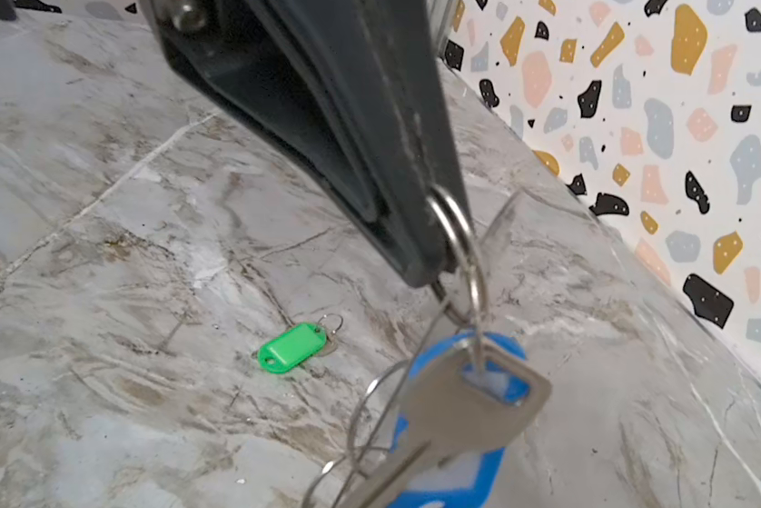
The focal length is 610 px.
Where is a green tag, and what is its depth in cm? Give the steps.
Location: (292, 345)
Endpoints: (260, 368), (325, 328)
Span in the image = √((325 - 260)² + (368 - 328)²) = 76 px
Actual span ≈ 4.8 cm
Distance from the camera = focal length · actual span / span in the image = 610 · 4.8 / 76 = 38.5 cm
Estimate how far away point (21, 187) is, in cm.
40.2
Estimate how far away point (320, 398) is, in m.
0.364
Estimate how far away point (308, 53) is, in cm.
9.2
